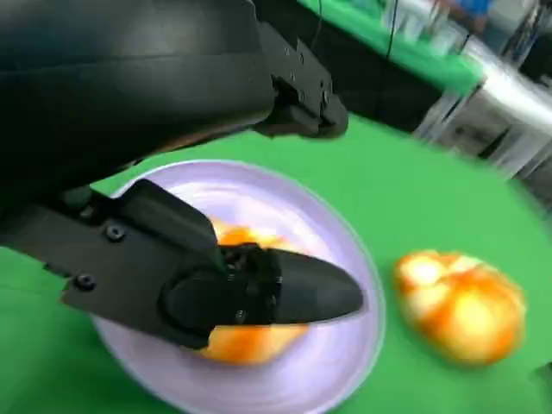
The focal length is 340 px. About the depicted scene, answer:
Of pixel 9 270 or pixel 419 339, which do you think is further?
pixel 419 339

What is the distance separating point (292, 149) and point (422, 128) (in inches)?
27.60

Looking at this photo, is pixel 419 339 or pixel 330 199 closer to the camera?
pixel 419 339

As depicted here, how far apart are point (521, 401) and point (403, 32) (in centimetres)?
81.6

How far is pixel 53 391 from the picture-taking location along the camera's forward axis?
0.519ft

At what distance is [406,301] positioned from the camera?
27.9cm

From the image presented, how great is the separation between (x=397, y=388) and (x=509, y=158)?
1269 millimetres

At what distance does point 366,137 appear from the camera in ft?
1.705

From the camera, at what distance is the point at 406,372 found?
9.44 inches

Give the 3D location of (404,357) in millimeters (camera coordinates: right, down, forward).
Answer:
(91, 110, 248)

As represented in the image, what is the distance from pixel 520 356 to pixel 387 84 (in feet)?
2.415

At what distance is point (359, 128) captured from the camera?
1.742 feet

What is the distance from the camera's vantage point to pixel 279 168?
0.367 m

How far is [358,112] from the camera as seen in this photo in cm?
91.6

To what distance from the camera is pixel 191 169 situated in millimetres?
280

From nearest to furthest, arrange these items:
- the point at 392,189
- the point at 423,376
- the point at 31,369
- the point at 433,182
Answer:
the point at 31,369, the point at 423,376, the point at 392,189, the point at 433,182

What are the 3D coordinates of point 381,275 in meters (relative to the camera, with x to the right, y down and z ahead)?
(0.090, 0.060, 0.303)

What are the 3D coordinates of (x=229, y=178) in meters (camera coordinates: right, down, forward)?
(-0.045, -0.026, 0.302)

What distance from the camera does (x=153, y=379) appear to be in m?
0.158

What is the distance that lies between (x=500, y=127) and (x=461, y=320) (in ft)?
13.370

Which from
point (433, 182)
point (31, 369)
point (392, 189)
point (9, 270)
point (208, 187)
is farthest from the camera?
point (433, 182)

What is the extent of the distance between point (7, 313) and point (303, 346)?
166 millimetres
